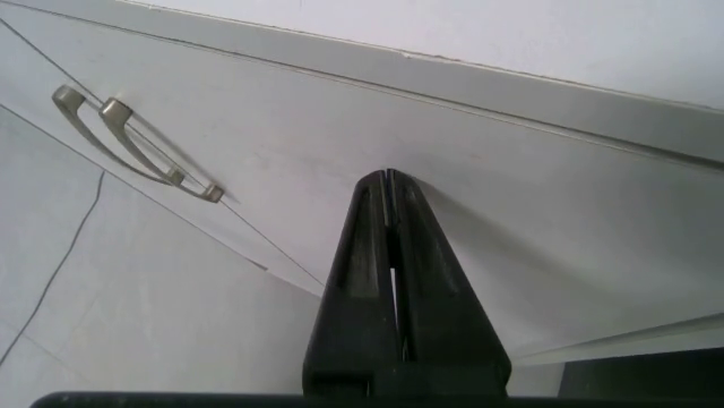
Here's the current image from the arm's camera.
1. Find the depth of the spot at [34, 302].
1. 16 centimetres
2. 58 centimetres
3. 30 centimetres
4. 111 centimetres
4
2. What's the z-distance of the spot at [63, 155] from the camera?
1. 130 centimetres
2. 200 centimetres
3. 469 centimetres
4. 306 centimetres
1
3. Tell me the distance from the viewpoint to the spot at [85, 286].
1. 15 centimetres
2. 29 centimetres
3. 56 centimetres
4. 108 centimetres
4
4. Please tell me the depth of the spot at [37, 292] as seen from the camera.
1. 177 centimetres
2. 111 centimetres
2
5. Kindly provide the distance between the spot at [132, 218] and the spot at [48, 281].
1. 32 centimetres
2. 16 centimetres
1
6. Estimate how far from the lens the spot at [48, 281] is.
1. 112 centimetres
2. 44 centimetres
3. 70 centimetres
1
